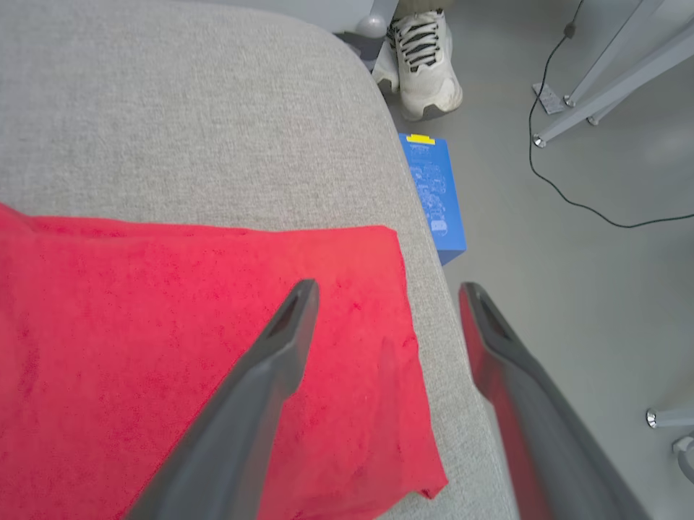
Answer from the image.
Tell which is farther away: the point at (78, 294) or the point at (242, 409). The point at (78, 294)
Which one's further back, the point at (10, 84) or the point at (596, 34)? The point at (596, 34)
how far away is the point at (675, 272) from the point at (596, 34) 0.883 meters
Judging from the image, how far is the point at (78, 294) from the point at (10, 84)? 0.136 meters
